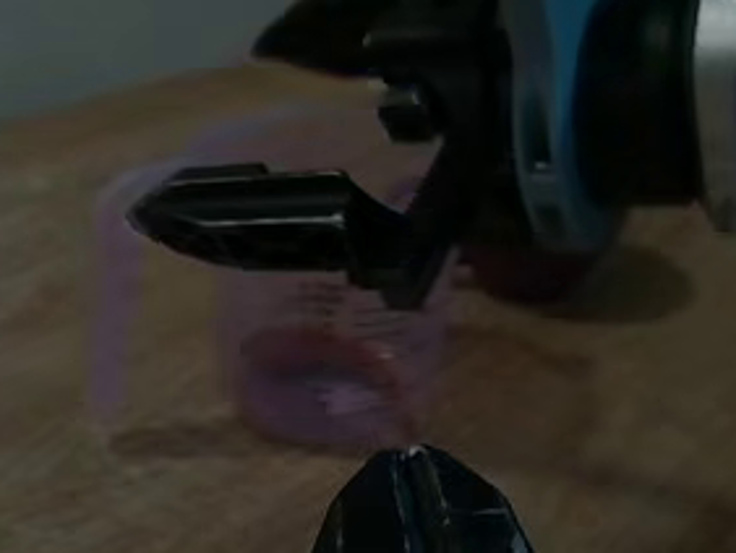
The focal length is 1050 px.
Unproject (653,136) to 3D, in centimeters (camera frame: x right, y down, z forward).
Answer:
(6.1, -2.9, 22.9)

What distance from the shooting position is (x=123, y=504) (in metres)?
0.348

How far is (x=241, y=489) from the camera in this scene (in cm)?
36.0

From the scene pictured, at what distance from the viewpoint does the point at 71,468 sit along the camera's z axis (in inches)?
14.38

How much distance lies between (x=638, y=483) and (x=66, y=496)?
0.662ft

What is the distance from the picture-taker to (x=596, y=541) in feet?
1.134

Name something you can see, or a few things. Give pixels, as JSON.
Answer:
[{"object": "cup", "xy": [301, 296]}]

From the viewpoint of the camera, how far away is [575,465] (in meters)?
0.384

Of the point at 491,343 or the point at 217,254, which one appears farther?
the point at 491,343

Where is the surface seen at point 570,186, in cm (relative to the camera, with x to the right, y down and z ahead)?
(4.4, -1.9, 23.4)

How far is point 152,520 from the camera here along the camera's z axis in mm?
342

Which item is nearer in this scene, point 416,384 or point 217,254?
point 217,254

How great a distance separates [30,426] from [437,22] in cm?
23.0

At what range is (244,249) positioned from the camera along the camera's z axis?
0.272m

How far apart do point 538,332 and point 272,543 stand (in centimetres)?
18.4

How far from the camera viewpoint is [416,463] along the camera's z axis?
9.6 cm

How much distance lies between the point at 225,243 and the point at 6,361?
0.196 meters

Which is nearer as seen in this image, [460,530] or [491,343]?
[460,530]
